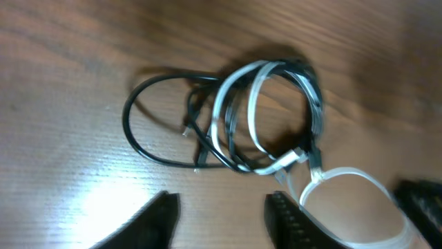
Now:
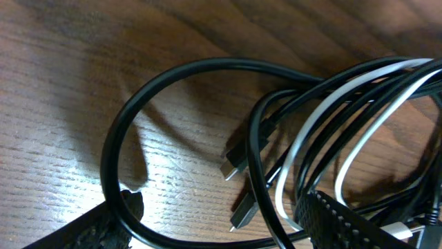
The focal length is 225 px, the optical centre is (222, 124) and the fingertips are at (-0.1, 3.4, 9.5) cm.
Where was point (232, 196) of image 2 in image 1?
[191, 151]
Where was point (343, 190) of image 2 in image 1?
[261, 142]
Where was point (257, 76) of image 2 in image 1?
[187, 80]
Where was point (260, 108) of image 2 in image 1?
[191, 97]
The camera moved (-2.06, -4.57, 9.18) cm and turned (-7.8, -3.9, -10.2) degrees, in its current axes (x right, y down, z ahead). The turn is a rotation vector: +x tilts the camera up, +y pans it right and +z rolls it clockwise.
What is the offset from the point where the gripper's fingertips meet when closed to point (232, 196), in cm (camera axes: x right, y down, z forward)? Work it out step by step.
Same point in image 1: (191, 151)
Lens distortion: small
Without the rotation = (191, 151) rotated by (7.8, 3.9, 10.2) degrees = (205, 116)
Parallax in y = 116 - 196 = -80 px
Pixels from centre = 116 - 124 = -8 px
Depth = (focal length × move down - pixels from centre × move ahead) / parallax = (225 × (-4.57) - (-8) × 9.18) / (-80) = (-1028.25 - (-73.44)) / (-80) = -954.81 / (-80) = 11.9 cm
Right of the camera = (x - centre x) × depth / focal length = (232 - 222) × 11.9 / 225 = 0.5 cm
Down from the camera = (y - centre y) × depth / focal length = (196 - 124) × 11.9 / 225 = 3.8 cm
From the fingertips = (right, down, depth) - fingertips = (0.5, 3.8, 11.9) - (-0.1, 3.4, 9.5) = (0.6, 0.4, 2.4) cm
Would the fingertips close on that exact spot? no
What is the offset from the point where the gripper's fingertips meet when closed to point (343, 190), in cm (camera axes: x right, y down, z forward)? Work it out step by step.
Same point in image 1: (261, 142)
Lens distortion: small
Without the rotation = (261, 142) rotated by (7.8, 3.9, 10.2) degrees = (276, 120)
Parallax in y = 120 - 190 = -70 px
Pixels from centre = 120 - 124 = -4 px
Depth = (focal length × move down - pixels from centre × move ahead) / parallax = (225 × (-4.57) - (-4) × 9.18) / (-70) = (-1028.25 - (-36.72)) / (-70) = -991.53 / (-70) = 14.2 cm
Right of the camera = (x - centre x) × depth / focal length = (343 - 222) × 14.2 / 225 = 7.6 cm
Down from the camera = (y - centre y) × depth / focal length = (190 - 124) × 14.2 / 225 = 4.2 cm
From the fingertips = (right, down, depth) - fingertips = (7.6, 4.2, 14.2) - (-0.1, 3.4, 9.5) = (7.7, 0.8, 4.7) cm
Would the fingertips close on that exact spot? no
